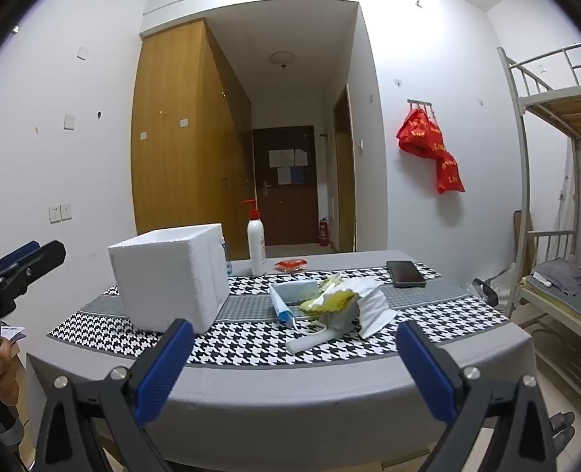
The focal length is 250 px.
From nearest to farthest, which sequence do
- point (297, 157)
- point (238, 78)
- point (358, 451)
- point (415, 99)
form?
point (358, 451), point (415, 99), point (238, 78), point (297, 157)

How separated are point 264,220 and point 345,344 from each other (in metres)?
3.951

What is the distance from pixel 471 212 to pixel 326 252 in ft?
7.551

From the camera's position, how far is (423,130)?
50.44 inches

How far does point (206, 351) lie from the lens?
0.321 m

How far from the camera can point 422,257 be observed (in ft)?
5.119

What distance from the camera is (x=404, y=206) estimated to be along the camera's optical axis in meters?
1.498

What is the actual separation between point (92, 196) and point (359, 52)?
2.230 meters

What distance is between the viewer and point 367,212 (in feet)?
6.505

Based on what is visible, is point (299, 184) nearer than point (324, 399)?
No

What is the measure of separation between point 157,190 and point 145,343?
156.6cm

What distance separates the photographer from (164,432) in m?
0.219

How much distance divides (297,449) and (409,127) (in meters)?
1.661

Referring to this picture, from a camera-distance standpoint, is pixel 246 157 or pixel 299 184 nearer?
pixel 246 157

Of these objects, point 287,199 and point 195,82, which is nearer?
point 195,82

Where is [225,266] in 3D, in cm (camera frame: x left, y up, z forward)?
(14.2, -6.7, 51.9)

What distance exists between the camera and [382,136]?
1.467 meters

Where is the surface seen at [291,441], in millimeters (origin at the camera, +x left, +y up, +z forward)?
(0, -248, 218)

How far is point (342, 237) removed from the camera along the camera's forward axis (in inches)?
123.15

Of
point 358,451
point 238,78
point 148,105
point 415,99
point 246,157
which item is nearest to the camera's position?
point 358,451

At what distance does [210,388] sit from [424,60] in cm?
216.1

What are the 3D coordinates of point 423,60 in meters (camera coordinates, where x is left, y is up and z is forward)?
(-0.989, 1.359, 1.282)

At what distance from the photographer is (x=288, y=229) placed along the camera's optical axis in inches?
166.93
